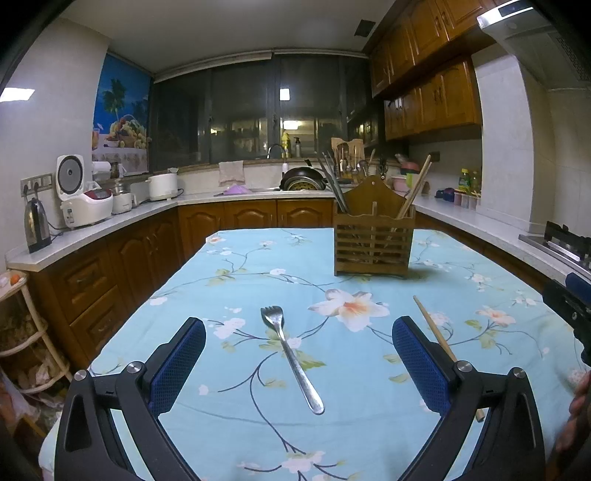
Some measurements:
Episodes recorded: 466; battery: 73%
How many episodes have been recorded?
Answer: 466 episodes
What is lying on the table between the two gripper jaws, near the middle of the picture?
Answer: A metal fork
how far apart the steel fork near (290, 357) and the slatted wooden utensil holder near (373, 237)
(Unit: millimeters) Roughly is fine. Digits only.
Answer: 253
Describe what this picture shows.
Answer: A gripper with blue pads reaches over a table with a light blue floral cloth, in a kitchen with brown cabinets and a pale counter.
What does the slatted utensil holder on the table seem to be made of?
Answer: It seems to be made of wood.
